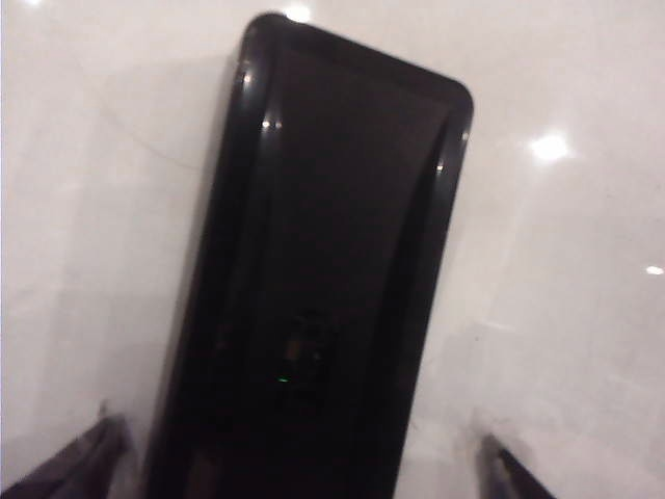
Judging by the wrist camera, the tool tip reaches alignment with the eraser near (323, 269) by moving up.
